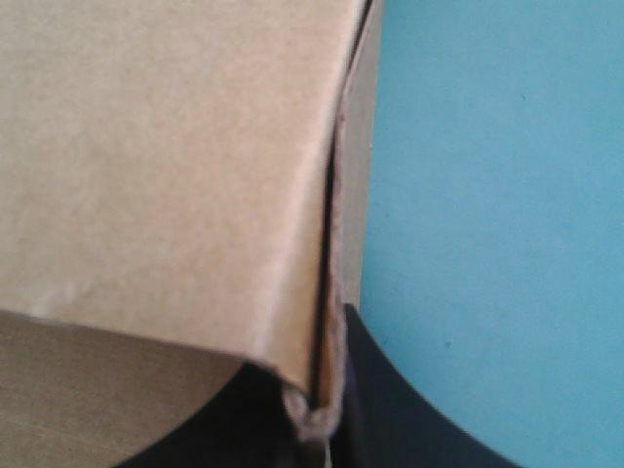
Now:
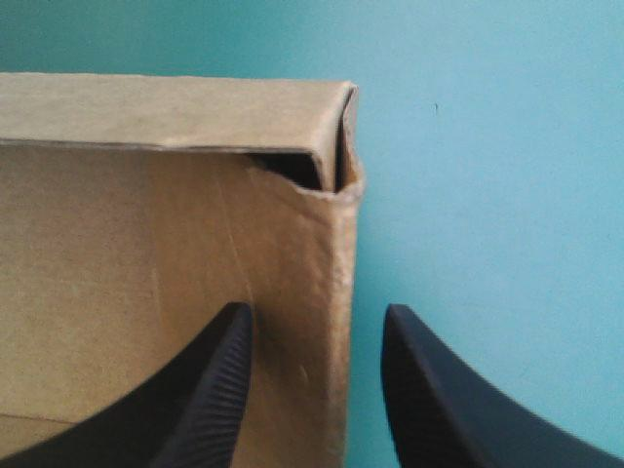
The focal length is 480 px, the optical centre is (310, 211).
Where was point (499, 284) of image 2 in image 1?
[557, 240]
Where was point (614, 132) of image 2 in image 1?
out of view
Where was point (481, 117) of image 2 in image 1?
[559, 106]
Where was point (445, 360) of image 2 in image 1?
on the gripper
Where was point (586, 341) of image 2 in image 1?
out of view
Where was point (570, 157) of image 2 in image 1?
out of view
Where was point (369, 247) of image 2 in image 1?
[450, 195]
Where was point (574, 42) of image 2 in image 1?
out of view
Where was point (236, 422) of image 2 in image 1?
on the gripper
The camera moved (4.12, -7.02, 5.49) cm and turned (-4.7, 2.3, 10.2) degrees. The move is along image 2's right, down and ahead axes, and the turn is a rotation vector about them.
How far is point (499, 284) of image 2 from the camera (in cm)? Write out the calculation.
Same point in image 1: (557, 240)
Lens distortion: small
Corrected for the turn = (557, 240) rotated by (4.7, -2.3, -10.2) degrees = (531, 159)
Disparity in y = 159 - 284 = -125 px
Pixels from centre = 159 - 211 = -52 px
Depth = (focal length · move down - pixels from centre · move ahead) / disparity = (480 · (-7.02) - (-52) · 5.49) / (-125) = (-3369.6 - (-285.48)) / (-125) = -3084.12 / (-125) = 24.7 cm
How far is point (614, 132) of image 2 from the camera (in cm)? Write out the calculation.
Same point in image 1: out of view, so can't triangulate
Depth by eye ≈ 25.3 cm
